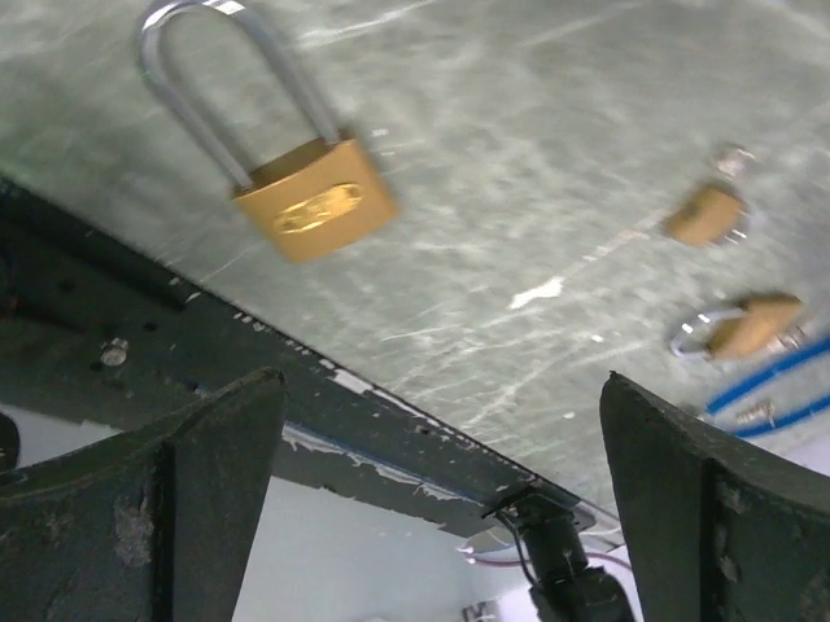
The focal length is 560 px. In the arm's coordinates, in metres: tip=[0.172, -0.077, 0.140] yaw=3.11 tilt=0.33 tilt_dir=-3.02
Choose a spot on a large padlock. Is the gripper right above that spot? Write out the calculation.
Large padlock: at (314, 197)
Going straight down, the gripper lands at: (356, 145)
Gap right in the image ≈ -0.020 m
Gap up in the image ≈ -0.019 m
Image right, in the arm's axes = (cos(yaw), sin(yaw)) = (cos(3.11), sin(3.11)) = (-1.000, 0.032)
Image up, in the arm's axes = (-sin(yaw), cos(yaw)) = (-0.032, -1.000)
Move = gap right × image right + gap up × image up = -0.020 × (-1.000, 0.032) + (-0.019) × (-0.032, -1.000) = (0.021, 0.018) m
Goal = tip + move = (0.172, -0.077) + (0.021, 0.018) = (0.193, -0.059) m
Length of the move = √(0.021² + 0.018²) = 0.028 m
Lined up (within 0.02 m)? 0.028 ≥ 0.02, so no
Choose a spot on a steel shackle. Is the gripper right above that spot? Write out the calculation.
Steel shackle: at (280, 58)
Going straight down, the gripper lands at: (356, 145)
Gap right in the image ≈ -0.021 m
Gap up in the image ≈ 0.033 m
Image right, in the arm's axes = (cos(yaw), sin(yaw)) = (cos(3.11), sin(3.11)) = (-1.000, 0.032)
Image up, in the arm's axes = (-sin(yaw), cos(yaw)) = (-0.032, -1.000)
Move = gap right × image right + gap up × image up = -0.021 × (-1.000, 0.032) + 0.033 × (-0.032, -1.000) = (0.020, -0.034) m
Goal = tip + move = (0.172, -0.077) + (0.020, -0.034) = (0.192, -0.111) m
Length of the move = √(0.020² + (-0.034)²) = 0.039 m
Lined up (within 0.02 m)? 0.039 ≥ 0.02, so no
